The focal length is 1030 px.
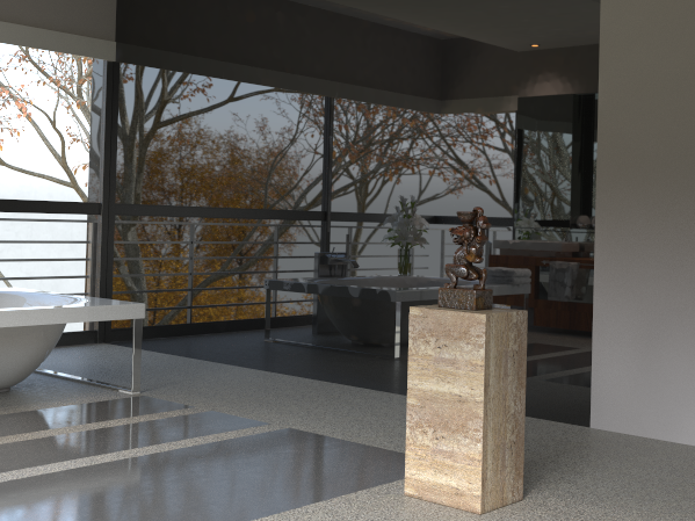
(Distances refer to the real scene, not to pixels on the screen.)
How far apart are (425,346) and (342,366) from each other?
2.60 m

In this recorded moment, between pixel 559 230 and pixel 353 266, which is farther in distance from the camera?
pixel 353 266

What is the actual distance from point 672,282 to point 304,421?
6.24 feet

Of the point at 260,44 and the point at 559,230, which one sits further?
the point at 260,44

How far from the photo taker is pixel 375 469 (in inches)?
168

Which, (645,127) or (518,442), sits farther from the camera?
(645,127)

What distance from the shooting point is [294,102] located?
660 cm

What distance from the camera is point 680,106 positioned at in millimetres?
5026

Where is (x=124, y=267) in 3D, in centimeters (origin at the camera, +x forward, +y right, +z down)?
(772, -169, 5)

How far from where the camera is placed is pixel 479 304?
150 inches

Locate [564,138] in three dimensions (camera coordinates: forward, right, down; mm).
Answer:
(5411, 1122, -635)

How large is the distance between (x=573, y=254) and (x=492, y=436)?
1910 millimetres

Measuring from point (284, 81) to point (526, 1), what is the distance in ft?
5.85

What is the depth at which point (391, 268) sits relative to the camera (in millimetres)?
6127

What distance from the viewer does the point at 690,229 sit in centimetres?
501

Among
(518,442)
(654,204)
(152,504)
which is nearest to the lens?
(152,504)

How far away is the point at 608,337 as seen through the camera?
17.3 ft

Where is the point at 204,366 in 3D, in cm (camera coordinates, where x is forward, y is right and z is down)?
(691, -96, 71)

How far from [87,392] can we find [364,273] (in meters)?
1.78

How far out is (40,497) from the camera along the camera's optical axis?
3618 millimetres

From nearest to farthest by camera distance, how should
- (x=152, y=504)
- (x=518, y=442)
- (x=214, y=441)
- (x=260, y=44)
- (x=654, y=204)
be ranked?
(x=152, y=504), (x=518, y=442), (x=214, y=441), (x=654, y=204), (x=260, y=44)

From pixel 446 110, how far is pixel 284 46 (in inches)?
53.5

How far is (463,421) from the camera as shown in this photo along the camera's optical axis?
12.2 ft
